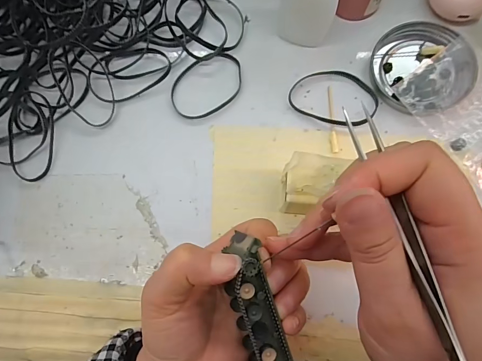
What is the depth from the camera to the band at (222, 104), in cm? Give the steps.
Opposite edges: (171, 86), (241, 86)
True span across the line of sight ≈ 6.0 cm
Apparent span = 241 - 171 = 70 px
Focal length ≈ 330 px
Depth = focal length × true span / apparent span = 330 × 6.0 / 70 = 28.3 cm
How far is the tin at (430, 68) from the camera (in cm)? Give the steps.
Opposite edges: (369, 68), (478, 68)
True span across the line of sight ≈ 8.9 cm
Apparent span = 478 - 369 = 109 px
Depth = focal length × true span / apparent span = 330 × 8.9 / 109 = 26.9 cm
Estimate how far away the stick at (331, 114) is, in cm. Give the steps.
Opposite edges: (327, 87), (335, 154)
True span across the line of sight ≈ 5.5 cm
Apparent span = √((335 - 327)² + (154 - 87)²) = 67 px
Depth = focal length × true span / apparent span = 330 × 5.5 / 67 = 27.1 cm
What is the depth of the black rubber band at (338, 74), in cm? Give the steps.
Opposite edges: (292, 85), (377, 111)
True span across the line of sight ≈ 7.3 cm
Apparent span = √((377 - 292)² + (111 - 85)²) = 89 px
Depth = focal length × true span / apparent span = 330 × 7.3 / 89 = 27.1 cm
